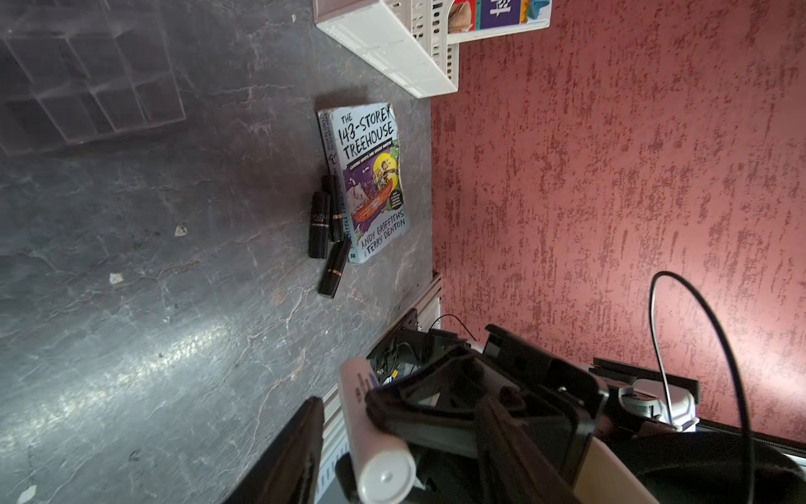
fingertips → the colourful book located at 359,130:
13.9 in
